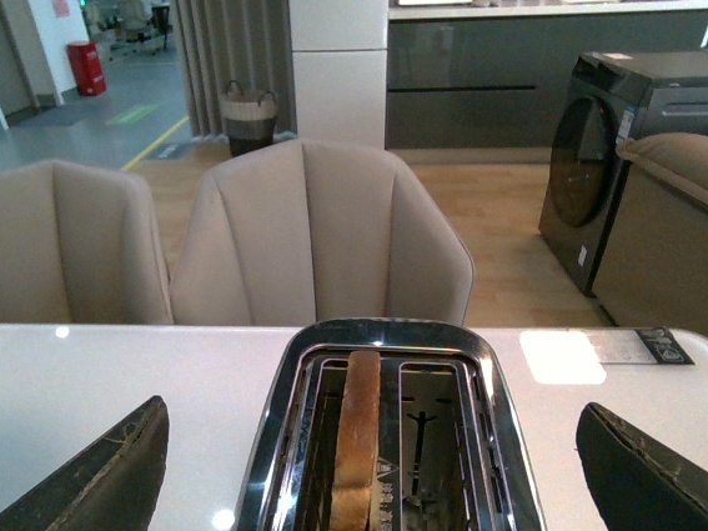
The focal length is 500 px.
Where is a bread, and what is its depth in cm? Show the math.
Pixel: (352, 450)
Edge pixels: (336, 454), (376, 458)
Apparent size = √((376 - 336)² + (458 - 454)²) = 40 px
Physical size ≈ 1.9 cm
Distance from the camera = focal length × physical size / apparent size = 500 × 1.9 / 40 = 23.8 cm
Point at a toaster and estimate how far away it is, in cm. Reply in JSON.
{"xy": [388, 362], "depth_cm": 34.2}
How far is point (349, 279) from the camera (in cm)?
89.3
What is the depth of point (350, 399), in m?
0.271
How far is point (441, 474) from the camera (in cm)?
39.5
